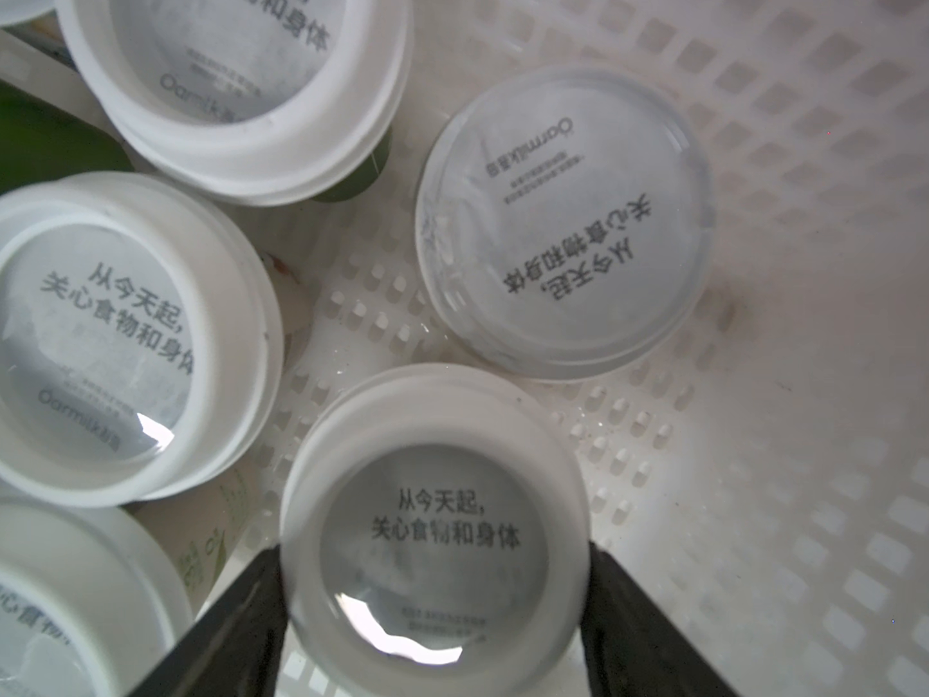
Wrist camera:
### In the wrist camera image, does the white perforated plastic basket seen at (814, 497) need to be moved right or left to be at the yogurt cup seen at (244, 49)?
left

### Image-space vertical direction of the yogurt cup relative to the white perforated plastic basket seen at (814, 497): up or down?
up

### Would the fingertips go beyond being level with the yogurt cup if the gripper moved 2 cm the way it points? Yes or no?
no

